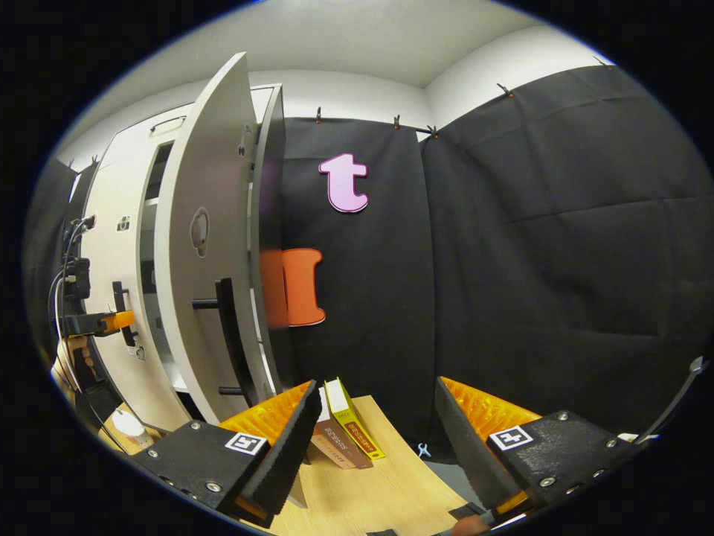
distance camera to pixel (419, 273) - 43 inches
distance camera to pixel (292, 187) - 36 inches
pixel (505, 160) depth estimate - 26 inches
